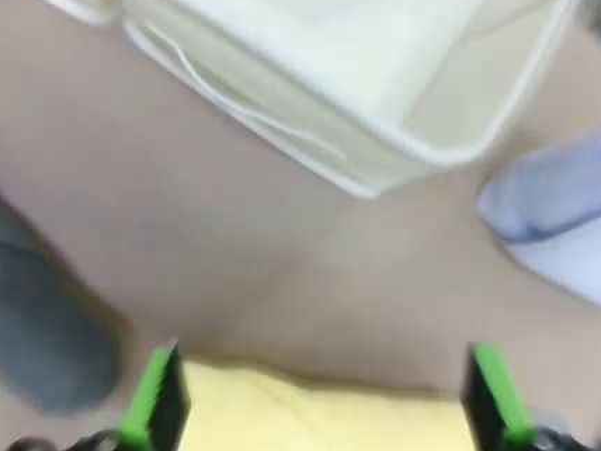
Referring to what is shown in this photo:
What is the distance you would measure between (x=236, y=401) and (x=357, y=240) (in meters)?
0.139

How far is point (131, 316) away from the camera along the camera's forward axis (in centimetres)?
32.5

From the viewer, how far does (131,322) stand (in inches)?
12.80

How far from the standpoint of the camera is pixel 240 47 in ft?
0.673

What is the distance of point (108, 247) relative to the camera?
0.322m

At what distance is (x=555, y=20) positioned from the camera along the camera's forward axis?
0.720 feet

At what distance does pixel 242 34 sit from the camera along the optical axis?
0.195m

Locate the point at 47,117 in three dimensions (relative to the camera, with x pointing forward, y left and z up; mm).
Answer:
(313, 173, 73)

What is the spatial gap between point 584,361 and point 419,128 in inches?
10.28

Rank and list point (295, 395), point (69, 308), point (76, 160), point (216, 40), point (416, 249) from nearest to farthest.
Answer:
1. point (216, 40)
2. point (69, 308)
3. point (295, 395)
4. point (76, 160)
5. point (416, 249)

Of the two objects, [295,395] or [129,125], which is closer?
[295,395]

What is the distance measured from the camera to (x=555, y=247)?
0.303 meters

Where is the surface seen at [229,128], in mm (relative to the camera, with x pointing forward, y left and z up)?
(334, 47, 64)

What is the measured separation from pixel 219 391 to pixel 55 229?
15.5 centimetres

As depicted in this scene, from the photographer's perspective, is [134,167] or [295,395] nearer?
[295,395]

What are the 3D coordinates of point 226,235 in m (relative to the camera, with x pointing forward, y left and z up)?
(0.335, 0.049, -0.007)

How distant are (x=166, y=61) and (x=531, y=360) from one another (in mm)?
357

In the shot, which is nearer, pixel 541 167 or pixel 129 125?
pixel 541 167

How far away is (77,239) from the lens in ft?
1.044

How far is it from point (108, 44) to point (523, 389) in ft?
1.350

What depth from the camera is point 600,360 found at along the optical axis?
39.2 cm

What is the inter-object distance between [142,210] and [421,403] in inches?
8.77

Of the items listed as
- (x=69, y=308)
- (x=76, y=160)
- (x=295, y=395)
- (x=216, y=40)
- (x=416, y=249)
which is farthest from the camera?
(x=416, y=249)
